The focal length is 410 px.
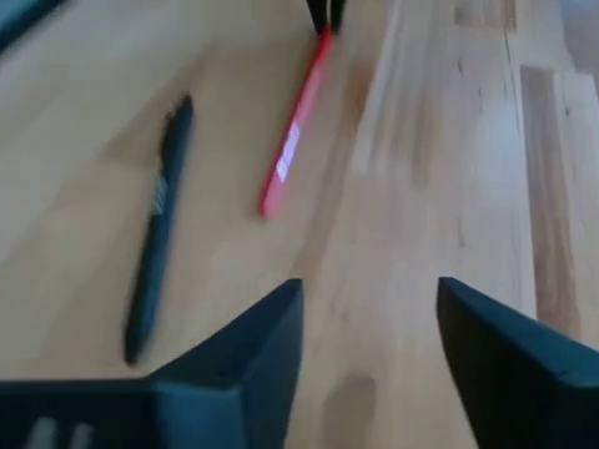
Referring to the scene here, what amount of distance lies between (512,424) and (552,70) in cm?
24.3

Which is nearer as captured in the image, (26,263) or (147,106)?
(26,263)

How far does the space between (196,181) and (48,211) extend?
0.067m

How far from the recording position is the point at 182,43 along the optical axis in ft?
0.877

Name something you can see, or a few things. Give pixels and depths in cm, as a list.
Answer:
- pencil (292, 137): 21.2 cm
- pen (155, 261): 17.0 cm

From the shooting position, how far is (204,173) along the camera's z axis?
7.94 inches

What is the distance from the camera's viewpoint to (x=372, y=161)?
200 mm

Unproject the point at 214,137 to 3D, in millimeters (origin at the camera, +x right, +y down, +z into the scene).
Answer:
(-44, -45, 216)

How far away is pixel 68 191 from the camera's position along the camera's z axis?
0.200m

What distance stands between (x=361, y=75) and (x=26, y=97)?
0.628 feet

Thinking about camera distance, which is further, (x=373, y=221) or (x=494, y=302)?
(x=373, y=221)

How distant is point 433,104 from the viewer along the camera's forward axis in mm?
222

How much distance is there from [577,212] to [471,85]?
9.8cm

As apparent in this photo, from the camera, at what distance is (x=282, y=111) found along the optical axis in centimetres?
22.5

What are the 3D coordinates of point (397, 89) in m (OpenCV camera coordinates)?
(0.057, -0.079, 0.231)

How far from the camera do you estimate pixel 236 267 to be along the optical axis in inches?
6.72

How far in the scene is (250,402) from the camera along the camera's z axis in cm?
6.2
